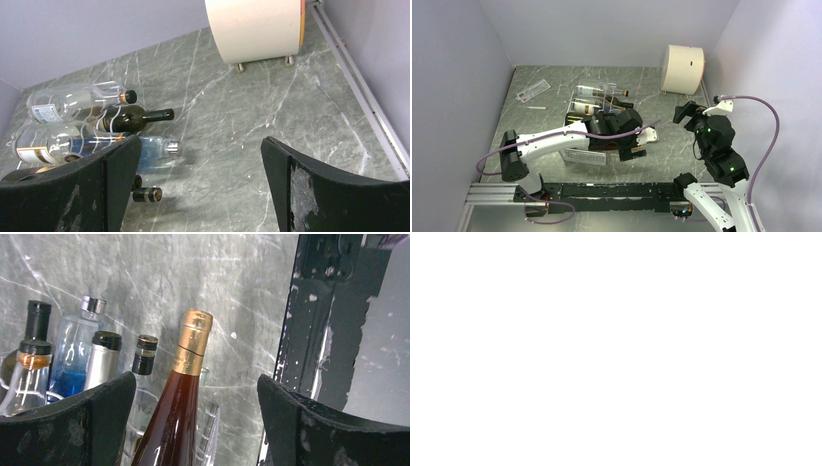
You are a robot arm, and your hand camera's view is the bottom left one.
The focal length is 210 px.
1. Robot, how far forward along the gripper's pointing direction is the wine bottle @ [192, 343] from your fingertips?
0.050 meters in the pointing direction.
